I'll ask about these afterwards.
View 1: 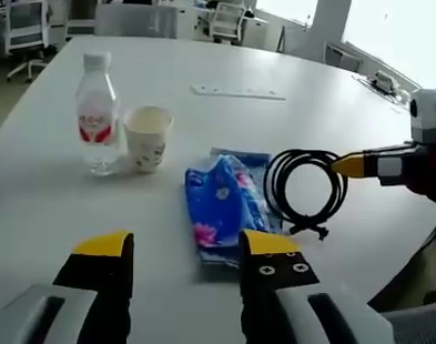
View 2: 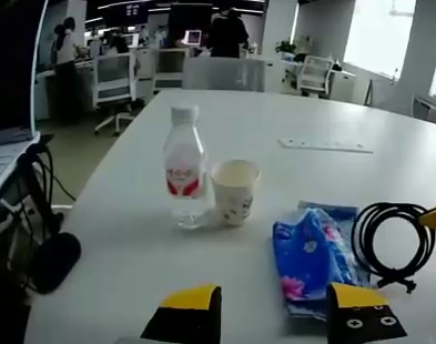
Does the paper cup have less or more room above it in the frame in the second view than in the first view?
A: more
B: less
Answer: A
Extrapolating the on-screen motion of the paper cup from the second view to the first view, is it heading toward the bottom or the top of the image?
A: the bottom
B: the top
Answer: B
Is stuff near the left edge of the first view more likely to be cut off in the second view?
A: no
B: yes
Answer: A
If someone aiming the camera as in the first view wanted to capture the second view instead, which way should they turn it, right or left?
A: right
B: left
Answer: B
